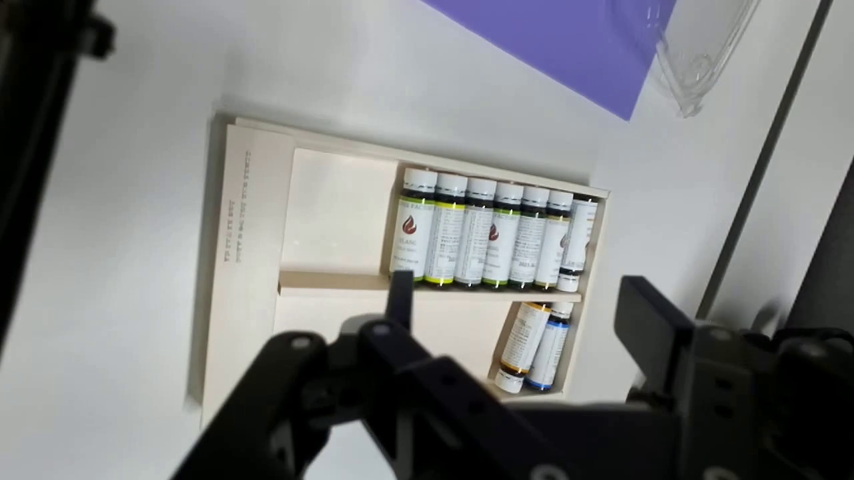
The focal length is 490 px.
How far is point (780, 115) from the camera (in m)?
0.496
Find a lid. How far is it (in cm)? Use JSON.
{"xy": [419, 179], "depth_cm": 33.4}
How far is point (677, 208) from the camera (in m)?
0.459
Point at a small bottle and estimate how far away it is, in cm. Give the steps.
Position in the image: (482, 187)
Edges: (467, 287), (482, 179)
Size in pixels = sqrt((482 - 467)**2 + (287 - 179)**2) = 109 px
True size ~ 7.9 cm
Distance = focal length * true size / size in pixels = 490 * 7.9 / 109 = 35.5 cm
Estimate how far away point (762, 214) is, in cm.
51.8
